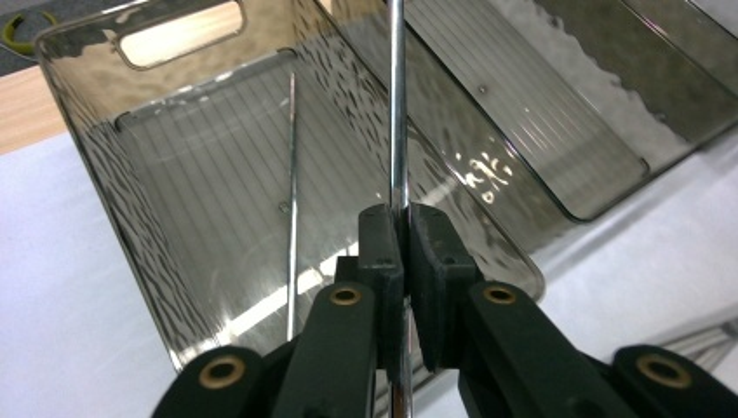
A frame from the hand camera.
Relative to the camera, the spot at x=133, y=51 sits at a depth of 25.3 centimetres.
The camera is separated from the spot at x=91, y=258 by 23.4 centimetres.
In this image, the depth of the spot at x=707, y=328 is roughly 24.8 centimetres.
